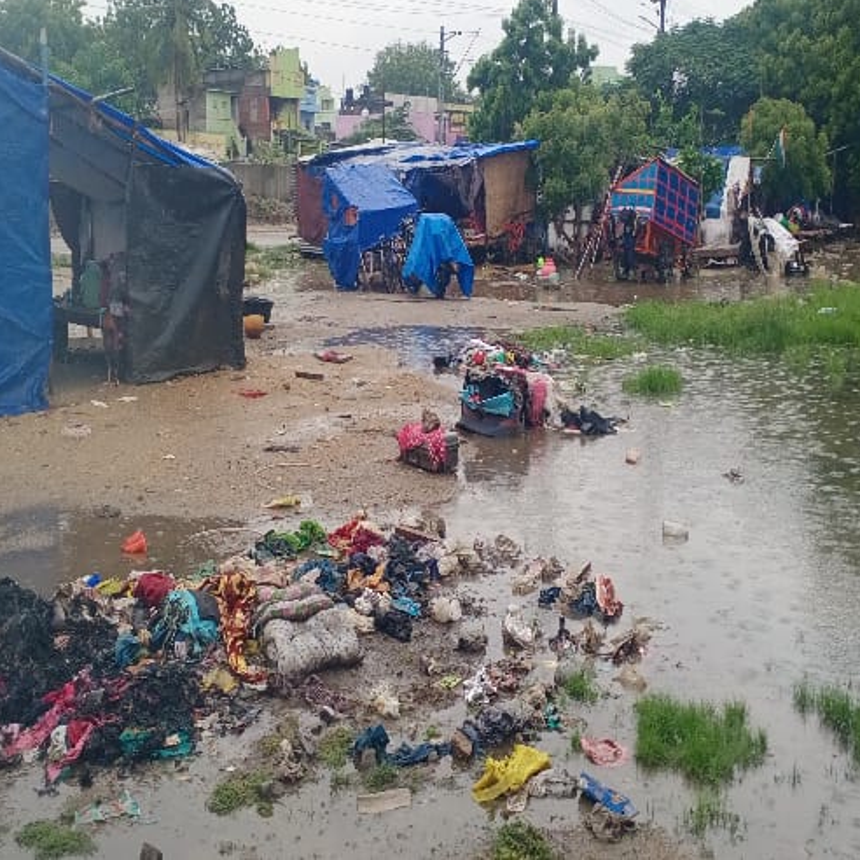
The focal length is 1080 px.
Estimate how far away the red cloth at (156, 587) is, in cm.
591.0
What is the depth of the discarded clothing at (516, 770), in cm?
451.6
